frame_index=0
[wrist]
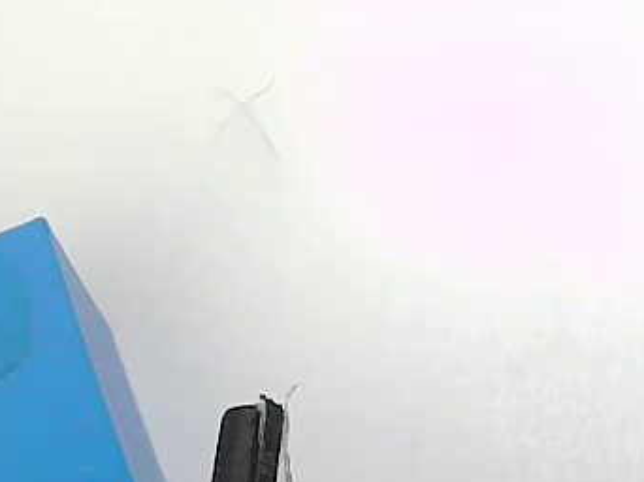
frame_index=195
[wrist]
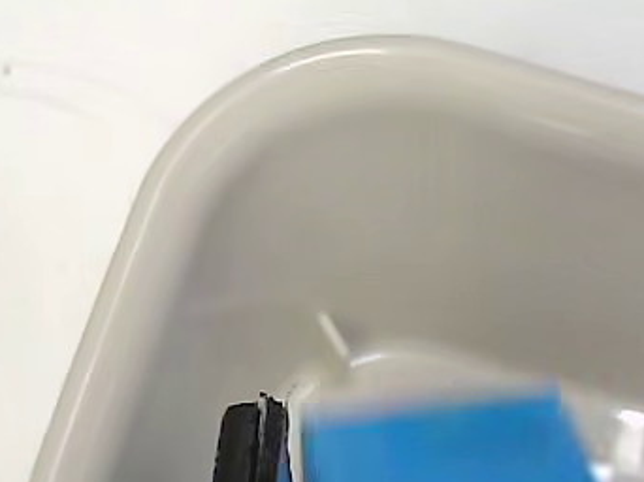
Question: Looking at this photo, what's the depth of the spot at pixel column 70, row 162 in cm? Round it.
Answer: 33 centimeters.

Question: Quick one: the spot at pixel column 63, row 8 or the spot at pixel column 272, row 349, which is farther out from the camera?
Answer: The spot at pixel column 63, row 8.

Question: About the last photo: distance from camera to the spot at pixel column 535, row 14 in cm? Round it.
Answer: 35 centimeters.

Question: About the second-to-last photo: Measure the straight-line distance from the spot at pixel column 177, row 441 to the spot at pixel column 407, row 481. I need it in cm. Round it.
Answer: 4 centimeters.

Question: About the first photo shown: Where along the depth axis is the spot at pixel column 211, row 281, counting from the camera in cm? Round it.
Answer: 22 centimeters.

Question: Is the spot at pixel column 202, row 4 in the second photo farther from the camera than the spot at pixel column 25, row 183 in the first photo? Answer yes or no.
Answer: Yes.

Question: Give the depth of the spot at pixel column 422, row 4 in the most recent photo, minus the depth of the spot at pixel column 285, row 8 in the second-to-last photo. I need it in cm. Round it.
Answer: 11 centimeters.

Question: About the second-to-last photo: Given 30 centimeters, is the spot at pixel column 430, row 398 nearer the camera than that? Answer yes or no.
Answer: Yes.

